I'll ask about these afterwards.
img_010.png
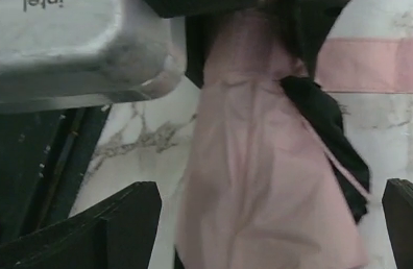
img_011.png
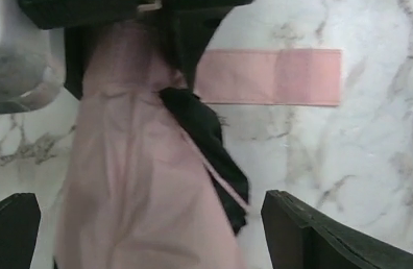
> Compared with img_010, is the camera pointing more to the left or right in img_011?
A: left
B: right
B
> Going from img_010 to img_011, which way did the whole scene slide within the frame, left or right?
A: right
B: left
B
